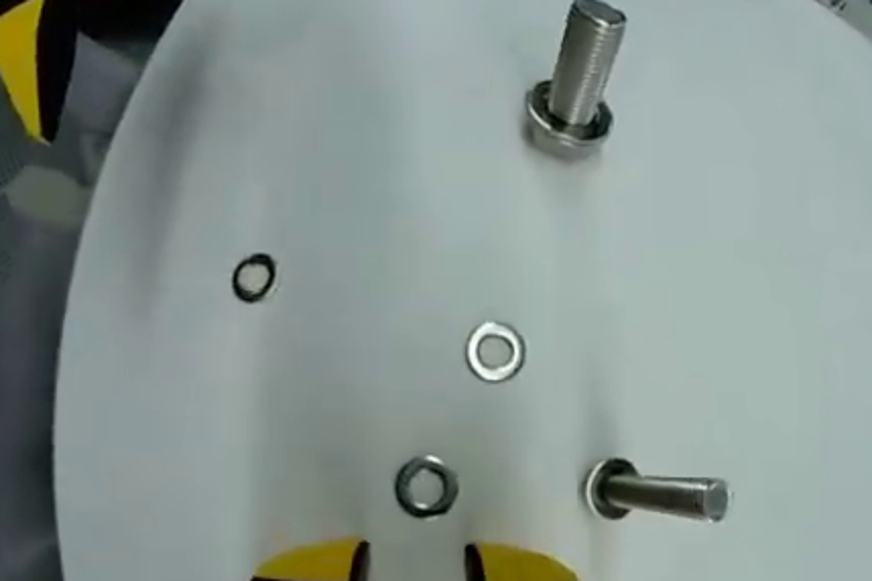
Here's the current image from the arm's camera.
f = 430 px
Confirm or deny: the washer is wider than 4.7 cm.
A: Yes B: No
B
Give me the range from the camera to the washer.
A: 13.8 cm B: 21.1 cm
A
